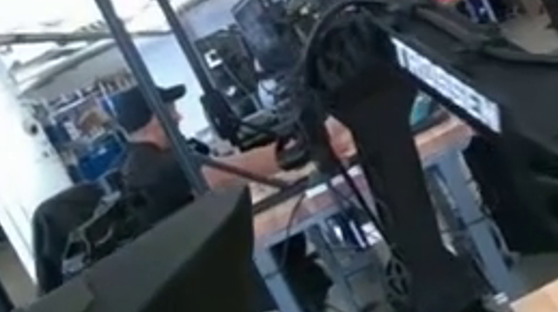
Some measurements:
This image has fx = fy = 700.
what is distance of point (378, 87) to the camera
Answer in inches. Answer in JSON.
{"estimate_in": 19.8}

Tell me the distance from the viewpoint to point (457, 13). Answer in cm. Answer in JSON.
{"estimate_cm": 38.5}

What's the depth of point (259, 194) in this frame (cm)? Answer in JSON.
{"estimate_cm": 210.5}

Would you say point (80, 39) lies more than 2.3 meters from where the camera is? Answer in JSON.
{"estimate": true}

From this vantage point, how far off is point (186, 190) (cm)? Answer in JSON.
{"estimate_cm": 217.8}

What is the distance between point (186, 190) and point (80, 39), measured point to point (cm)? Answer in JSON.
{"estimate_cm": 314.9}

